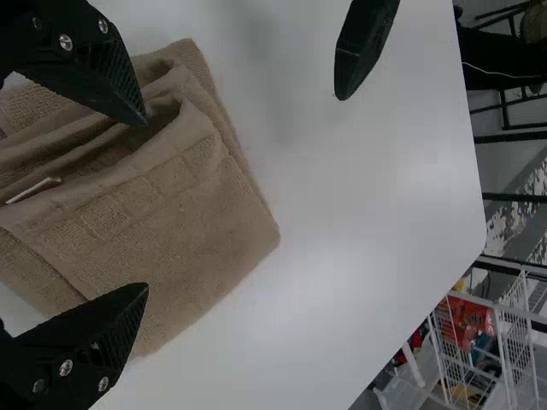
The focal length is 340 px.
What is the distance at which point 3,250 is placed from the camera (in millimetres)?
223

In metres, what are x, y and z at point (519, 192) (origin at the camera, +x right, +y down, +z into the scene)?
(2.122, -0.091, 2.927)

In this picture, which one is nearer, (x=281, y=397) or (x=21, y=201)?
(x=21, y=201)

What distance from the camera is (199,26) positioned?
0.310 m

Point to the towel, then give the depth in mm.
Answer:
(163, 231), 275 mm

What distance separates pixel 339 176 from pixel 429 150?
208 mm

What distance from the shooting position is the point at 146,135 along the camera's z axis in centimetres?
26.5

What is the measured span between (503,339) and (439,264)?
3.321 ft

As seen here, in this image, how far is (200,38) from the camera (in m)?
0.312

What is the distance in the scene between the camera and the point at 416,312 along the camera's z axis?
549mm

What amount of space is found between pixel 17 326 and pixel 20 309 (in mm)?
13

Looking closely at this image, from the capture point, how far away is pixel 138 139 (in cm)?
26.2

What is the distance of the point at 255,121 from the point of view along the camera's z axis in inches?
13.92

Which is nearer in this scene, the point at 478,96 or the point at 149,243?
the point at 149,243

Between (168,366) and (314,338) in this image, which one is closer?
(168,366)

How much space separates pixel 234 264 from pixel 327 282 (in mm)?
162

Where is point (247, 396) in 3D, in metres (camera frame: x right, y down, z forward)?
(-0.033, 0.212, 0.365)

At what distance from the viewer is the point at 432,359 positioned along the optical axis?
190.0cm
